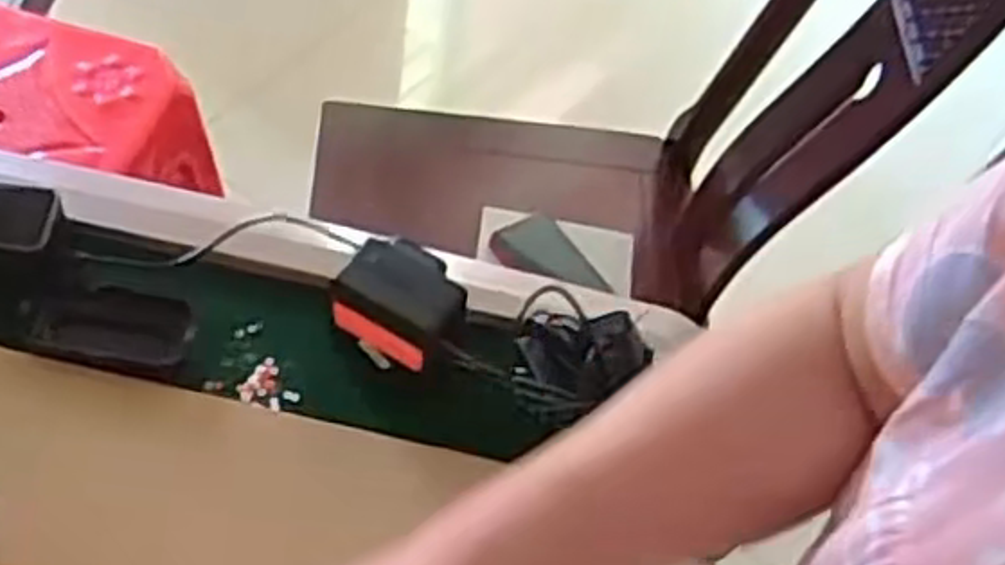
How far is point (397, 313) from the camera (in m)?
0.696
